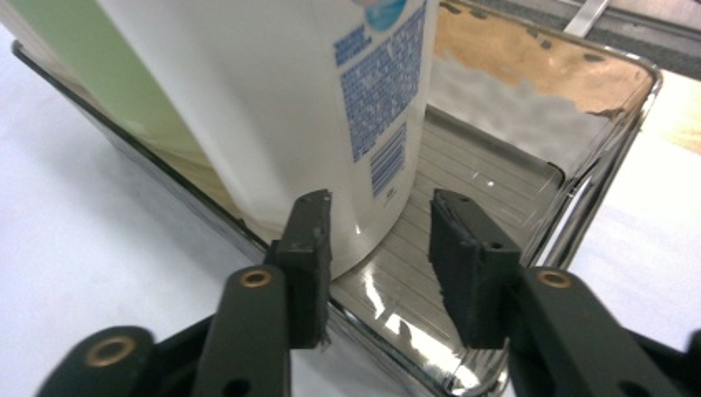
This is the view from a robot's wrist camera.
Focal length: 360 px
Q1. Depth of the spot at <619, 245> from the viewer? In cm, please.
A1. 18.4

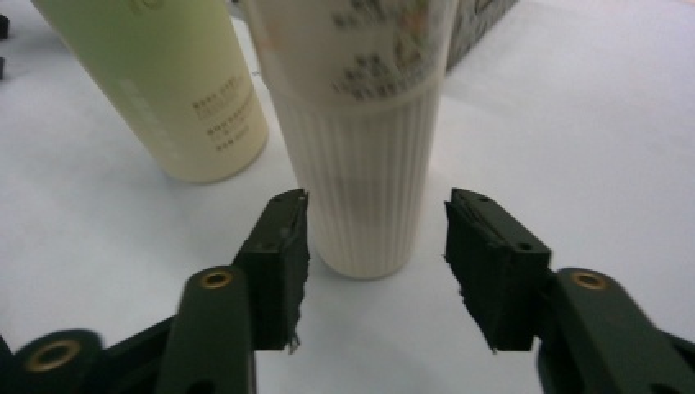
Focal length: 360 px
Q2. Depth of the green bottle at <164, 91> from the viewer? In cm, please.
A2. 17.1

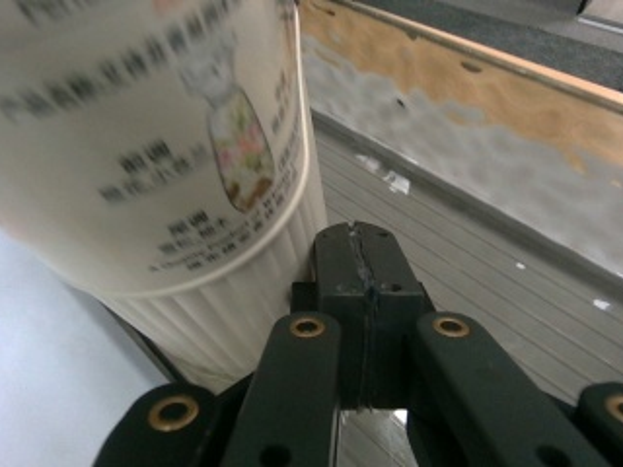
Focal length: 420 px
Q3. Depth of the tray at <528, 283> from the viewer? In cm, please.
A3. 18.4

